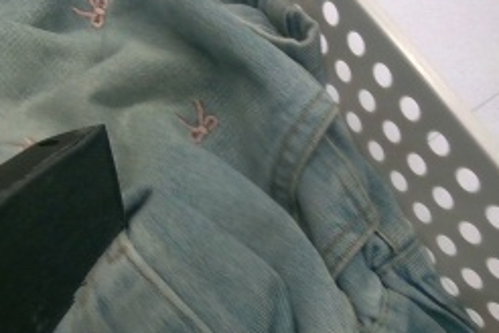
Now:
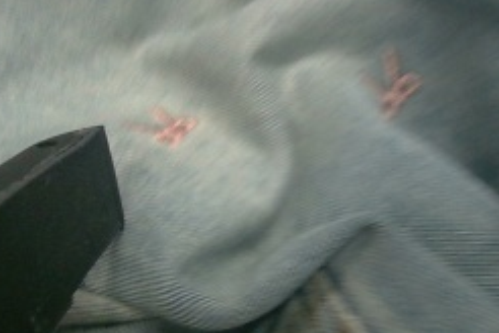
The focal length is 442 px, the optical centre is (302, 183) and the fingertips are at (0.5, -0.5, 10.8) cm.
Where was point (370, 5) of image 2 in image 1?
[178, 69]
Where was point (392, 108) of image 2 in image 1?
[200, 136]
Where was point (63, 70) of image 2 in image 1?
out of view
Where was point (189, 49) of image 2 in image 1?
[57, 99]
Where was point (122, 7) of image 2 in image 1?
[12, 74]
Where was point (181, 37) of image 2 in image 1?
[54, 93]
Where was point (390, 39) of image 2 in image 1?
[196, 92]
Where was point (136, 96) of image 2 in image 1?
[18, 131]
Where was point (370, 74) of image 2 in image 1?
[184, 114]
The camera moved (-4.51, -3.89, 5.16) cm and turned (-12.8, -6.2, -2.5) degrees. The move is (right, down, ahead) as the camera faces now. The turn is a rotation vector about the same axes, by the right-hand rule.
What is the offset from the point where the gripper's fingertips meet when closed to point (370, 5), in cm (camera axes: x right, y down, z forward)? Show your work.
Same point in image 1: (178, 69)
Lens distortion: small
Without the rotation = (178, 69) rotated by (12.8, 6.2, 2.5) degrees = (227, -45)
Parallax in x = 227 - 370 = -143 px
Pixels from centre = 227 - 302 = -75 px
Depth = (focal length · move right - pixels from centre · move ahead) / parallax = (442 · (-4.51) - (-75) · 5.16) / (-143) = (-1993.42 - (-387)) / (-143) = -1606.42 / (-143) = 11.2 cm
Right of the camera = (x - centre x) · depth / focal length = (370 - 302) · 11.2 / 442 = 1.7 cm
Down from the camera = (y - centre y) · depth / focal length = (5 - 183) · 11.2 / 442 = -4.5 cm
From the fingertips = (right, down, depth) - fingertips = (1.7, -4.5, 11.2) - (0.5, -0.5, 10.8) = (1.2, -4.0, 0.4) cm
Between the fingers? no
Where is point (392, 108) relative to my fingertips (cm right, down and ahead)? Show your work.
Same point in image 1: (200, 136)
Lens distortion: small
Without the rotation = (200, 136) rotated by (12.8, 6.2, 2.5) degrees = (250, 30)
Parallax in x = 250 - 392 = -142 px
Pixels from centre = 250 - 302 = -52 px
Depth = (focal length · move right - pixels from centre · move ahead) / parallax = (442 · (-4.51) - (-52) · 5.16) / (-142) = (-1993.42 - (-268.32)) / (-142) = -1725.1 / (-142) = 12.1 cm
Right of the camera = (x - centre x) · depth / focal length = (392 - 302) · 12.1 / 442 = 2.5 cm
Down from the camera = (y - centre y) · depth / focal length = (108 - 183) · 12.1 / 442 = -2.1 cm
From the fingertips = (right, down, depth) - fingertips = (2.5, -2.1, 12.1) - (0.5, -0.5, 10.8) = (2.0, -1.6, 1.3) cm
Between the fingers? no
